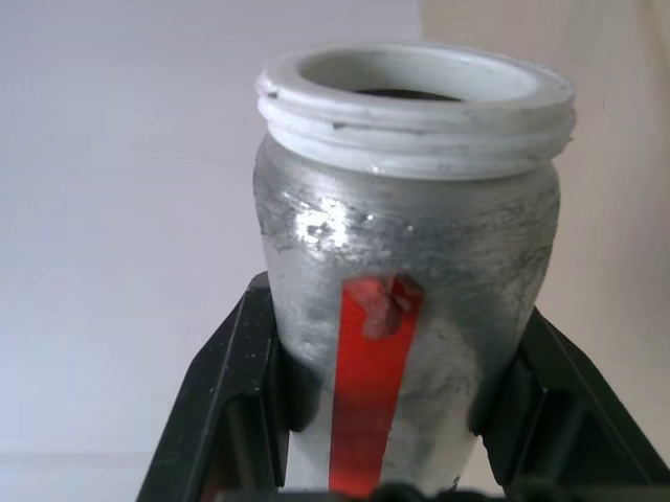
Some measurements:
**Question:** what depth is the point at (499, 419) at
A. 7 centimeters
B. 12 centimeters
**Answer:** A.

**Question:** Estimate depth: the point at (573, 357).
A. 4 centimeters
B. 6 centimeters
**Answer:** B.

**Question:** Find the depth of the point at (478, 418).
A. 7 centimeters
B. 13 centimeters
C. 25 centimeters
D. 4 centimeters
**Answer:** A.

**Question:** distance camera the point at (421, 398)
A. 12 centimeters
B. 6 centimeters
**Answer:** B.

**Question:** How far is the point at (447, 382) from where the picture was taken?
A. 4 centimeters
B. 6 centimeters
**Answer:** B.

**Question:** Let me know the depth of the point at (304, 366).
A. 14 centimeters
B. 6 centimeters
**Answer:** B.

